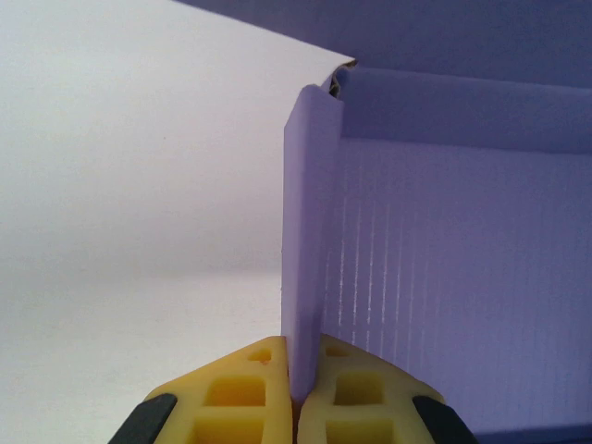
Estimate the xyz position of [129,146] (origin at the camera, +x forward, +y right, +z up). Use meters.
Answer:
(0.259, -0.117, 0.054)

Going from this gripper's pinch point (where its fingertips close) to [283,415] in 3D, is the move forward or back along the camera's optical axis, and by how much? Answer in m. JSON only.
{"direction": "back", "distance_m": 0.034}

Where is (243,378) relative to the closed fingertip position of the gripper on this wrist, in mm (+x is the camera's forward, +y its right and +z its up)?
(-22, -12, 4)

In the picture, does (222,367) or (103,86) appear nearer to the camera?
(222,367)

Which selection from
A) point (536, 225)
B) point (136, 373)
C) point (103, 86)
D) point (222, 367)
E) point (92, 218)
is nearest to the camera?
point (222, 367)

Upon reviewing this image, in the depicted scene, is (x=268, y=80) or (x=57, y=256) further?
(x=268, y=80)

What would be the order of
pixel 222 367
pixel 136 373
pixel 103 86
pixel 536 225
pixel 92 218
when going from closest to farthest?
pixel 222 367 → pixel 536 225 → pixel 136 373 → pixel 92 218 → pixel 103 86

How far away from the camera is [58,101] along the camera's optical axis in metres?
0.262

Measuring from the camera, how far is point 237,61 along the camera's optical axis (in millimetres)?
293

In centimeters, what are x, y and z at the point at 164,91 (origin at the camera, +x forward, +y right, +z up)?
(27.6, -9.8, 10.0)

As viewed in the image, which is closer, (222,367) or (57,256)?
(222,367)

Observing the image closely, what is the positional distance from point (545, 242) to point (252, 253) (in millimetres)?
166

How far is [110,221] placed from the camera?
0.240 metres

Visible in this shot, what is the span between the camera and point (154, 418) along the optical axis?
0.057 meters

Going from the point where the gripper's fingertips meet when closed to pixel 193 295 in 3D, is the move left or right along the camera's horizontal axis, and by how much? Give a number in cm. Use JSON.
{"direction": "left", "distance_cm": 6.6}

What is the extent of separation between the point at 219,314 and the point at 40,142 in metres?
0.173

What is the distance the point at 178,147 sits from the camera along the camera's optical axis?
263 mm

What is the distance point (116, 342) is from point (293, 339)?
0.189 m

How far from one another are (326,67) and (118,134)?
174mm

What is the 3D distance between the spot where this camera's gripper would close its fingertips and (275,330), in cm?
14.6

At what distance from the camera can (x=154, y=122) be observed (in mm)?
267

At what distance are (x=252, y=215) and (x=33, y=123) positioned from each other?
0.552ft

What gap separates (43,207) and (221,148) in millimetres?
124

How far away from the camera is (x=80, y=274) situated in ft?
0.747

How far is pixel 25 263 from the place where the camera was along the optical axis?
0.738ft

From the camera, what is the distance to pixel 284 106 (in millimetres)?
286

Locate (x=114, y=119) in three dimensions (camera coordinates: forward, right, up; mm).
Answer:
(263, -130, 75)
